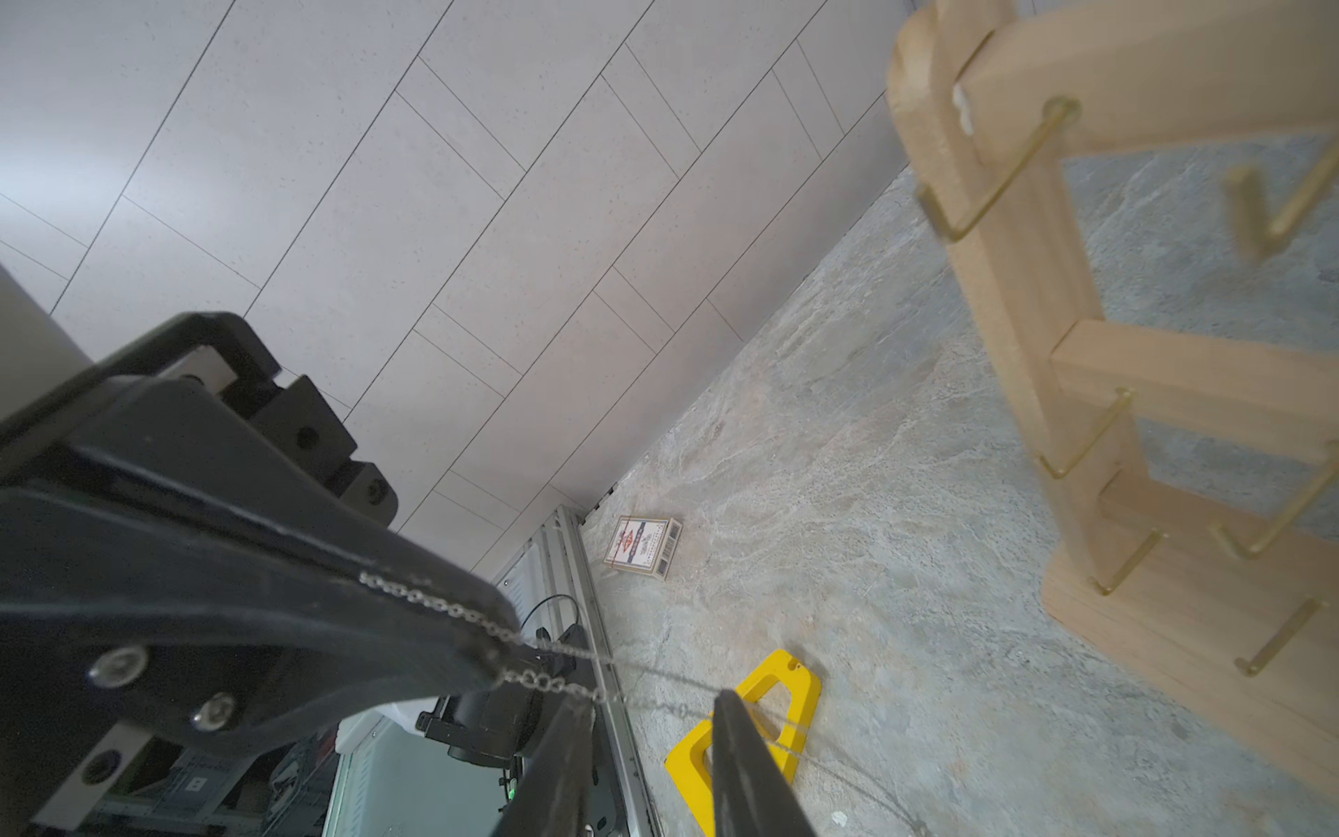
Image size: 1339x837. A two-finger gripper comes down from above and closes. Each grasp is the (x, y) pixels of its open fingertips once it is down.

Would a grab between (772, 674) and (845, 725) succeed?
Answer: No

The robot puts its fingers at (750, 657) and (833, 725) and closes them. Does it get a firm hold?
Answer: Yes

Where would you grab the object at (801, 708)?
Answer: [[771, 768], [807, 644]]

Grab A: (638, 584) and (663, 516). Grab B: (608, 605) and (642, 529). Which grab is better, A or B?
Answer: A

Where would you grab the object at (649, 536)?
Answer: [[630, 583], [653, 513]]

